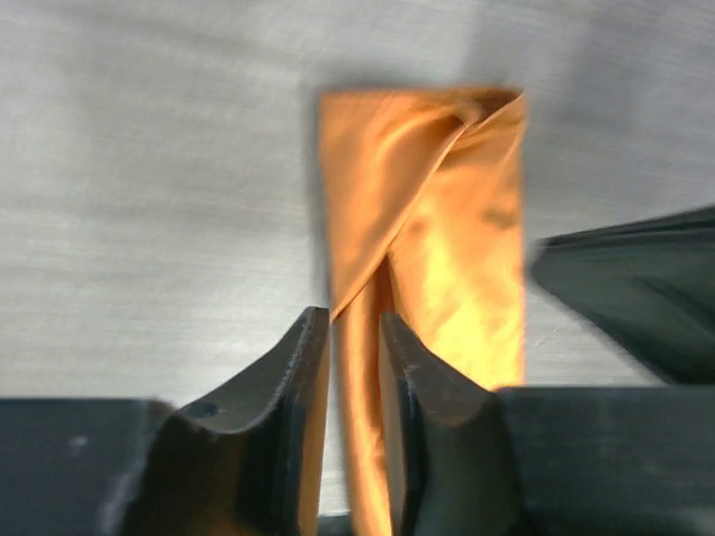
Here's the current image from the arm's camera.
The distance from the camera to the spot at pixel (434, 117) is 18.3 centimetres.
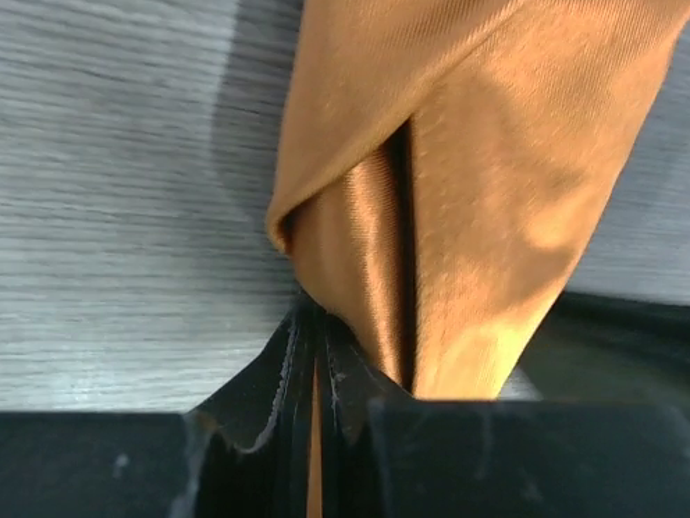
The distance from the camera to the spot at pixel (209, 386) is 15.3 centimetres.
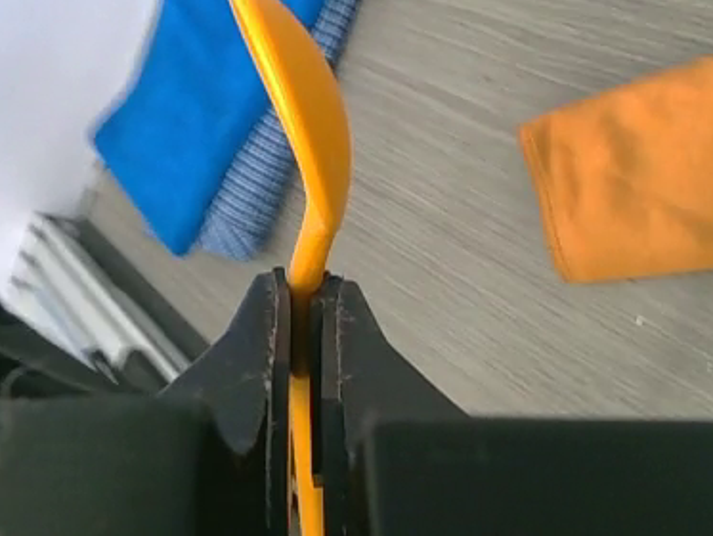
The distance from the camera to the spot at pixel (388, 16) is 44.6 centimetres.
